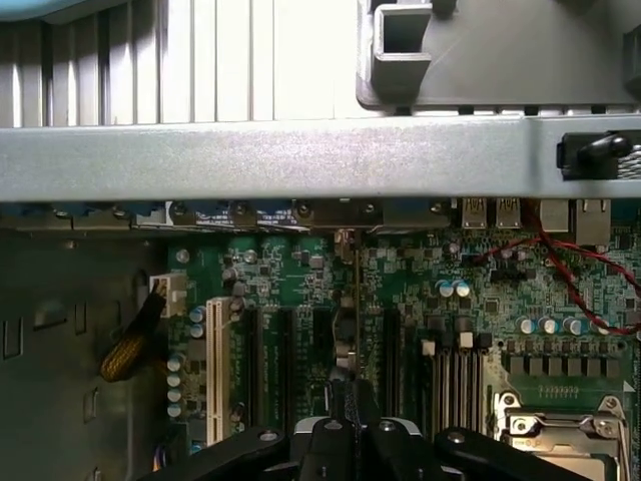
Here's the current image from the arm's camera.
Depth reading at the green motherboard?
22.6 centimetres.
